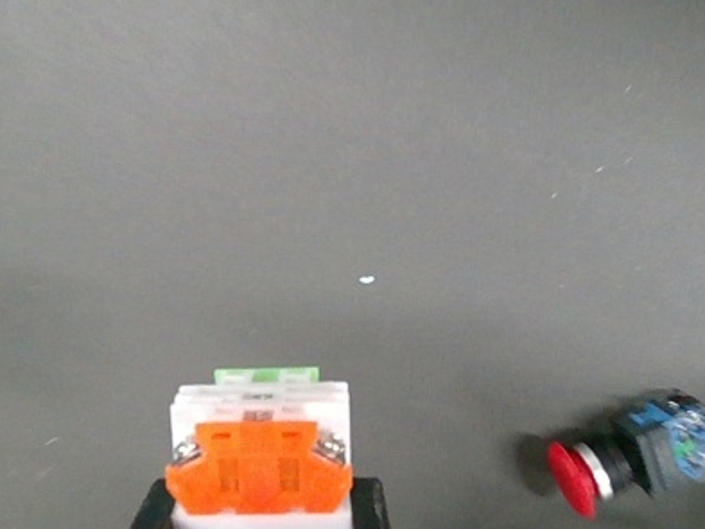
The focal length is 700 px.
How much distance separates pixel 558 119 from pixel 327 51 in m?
0.114

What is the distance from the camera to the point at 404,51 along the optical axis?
32.6 cm

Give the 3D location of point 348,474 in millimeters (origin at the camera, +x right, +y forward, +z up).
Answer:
(-1, 135, -41)

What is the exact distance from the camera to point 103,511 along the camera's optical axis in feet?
1.176

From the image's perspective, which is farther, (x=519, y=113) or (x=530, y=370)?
(x=530, y=370)

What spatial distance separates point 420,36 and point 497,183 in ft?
0.256

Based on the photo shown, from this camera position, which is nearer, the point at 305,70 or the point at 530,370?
the point at 305,70

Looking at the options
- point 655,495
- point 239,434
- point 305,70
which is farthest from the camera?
point 655,495

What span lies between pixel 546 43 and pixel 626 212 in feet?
0.297

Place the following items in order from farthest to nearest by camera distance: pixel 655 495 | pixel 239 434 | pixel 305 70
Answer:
pixel 655 495 → pixel 305 70 → pixel 239 434

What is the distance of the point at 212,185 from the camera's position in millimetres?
331

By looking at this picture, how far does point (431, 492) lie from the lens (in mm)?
369

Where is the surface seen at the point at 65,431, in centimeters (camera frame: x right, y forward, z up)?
(-14.9, 34.9, -8.6)

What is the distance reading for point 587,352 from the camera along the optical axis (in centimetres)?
36.0

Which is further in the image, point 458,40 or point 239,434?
point 458,40

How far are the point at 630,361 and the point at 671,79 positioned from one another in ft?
0.457

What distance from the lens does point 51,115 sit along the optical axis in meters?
0.320

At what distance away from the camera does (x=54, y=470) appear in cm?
35.2

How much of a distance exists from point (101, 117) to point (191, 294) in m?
0.094

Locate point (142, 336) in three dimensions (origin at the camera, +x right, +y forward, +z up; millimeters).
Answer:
(-105, 342, -36)

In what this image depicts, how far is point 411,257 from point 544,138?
8.4 centimetres

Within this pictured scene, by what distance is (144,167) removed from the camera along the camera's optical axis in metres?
0.327

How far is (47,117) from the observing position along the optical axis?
319 millimetres
